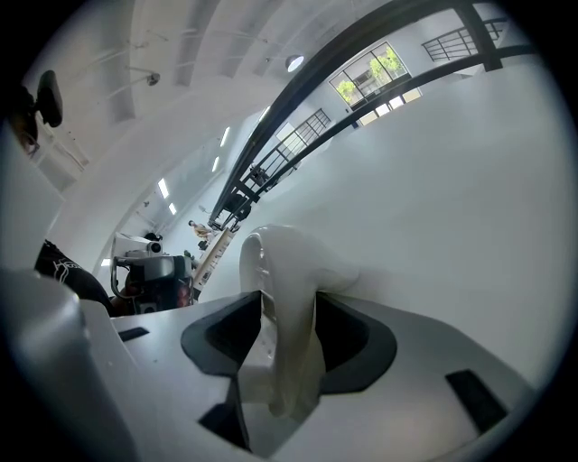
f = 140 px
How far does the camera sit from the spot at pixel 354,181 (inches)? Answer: It's about 8.5 in away.
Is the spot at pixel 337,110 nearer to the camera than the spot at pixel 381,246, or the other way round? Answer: The spot at pixel 381,246 sits closer.
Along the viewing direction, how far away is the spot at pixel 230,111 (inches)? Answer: About 119.7 in.
